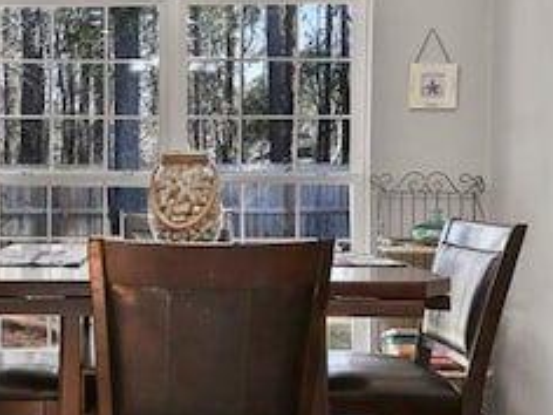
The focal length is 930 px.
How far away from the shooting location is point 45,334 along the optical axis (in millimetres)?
4303

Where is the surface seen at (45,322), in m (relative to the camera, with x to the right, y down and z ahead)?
(-1.09, 0.55, 4.29)

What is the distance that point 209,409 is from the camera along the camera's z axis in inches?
74.8

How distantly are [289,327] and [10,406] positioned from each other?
0.90m

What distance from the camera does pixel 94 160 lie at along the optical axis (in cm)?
430

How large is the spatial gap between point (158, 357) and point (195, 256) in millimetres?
222

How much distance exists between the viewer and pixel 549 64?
380cm

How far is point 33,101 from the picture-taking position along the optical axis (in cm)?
426

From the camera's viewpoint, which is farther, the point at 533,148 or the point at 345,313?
the point at 533,148

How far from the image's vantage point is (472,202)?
4.44m

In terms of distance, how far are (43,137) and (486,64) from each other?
6.72ft

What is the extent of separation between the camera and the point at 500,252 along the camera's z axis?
256 centimetres

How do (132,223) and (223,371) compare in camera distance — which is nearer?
(223,371)

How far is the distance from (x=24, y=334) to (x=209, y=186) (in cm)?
219

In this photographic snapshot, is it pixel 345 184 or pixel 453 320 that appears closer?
pixel 453 320

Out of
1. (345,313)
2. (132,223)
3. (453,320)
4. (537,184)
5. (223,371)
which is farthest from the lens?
(537,184)

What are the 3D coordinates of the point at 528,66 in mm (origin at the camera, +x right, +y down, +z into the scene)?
(993, -572, 4000)

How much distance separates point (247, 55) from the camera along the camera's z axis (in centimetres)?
437

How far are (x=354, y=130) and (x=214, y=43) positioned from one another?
2.50ft

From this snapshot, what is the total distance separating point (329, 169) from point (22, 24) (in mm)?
1595

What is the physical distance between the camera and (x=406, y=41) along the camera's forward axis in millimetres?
4387

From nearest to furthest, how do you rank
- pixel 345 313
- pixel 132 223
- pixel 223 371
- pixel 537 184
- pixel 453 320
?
pixel 223 371
pixel 345 313
pixel 453 320
pixel 132 223
pixel 537 184

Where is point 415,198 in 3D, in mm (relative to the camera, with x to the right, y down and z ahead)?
(614, -45, 4422)
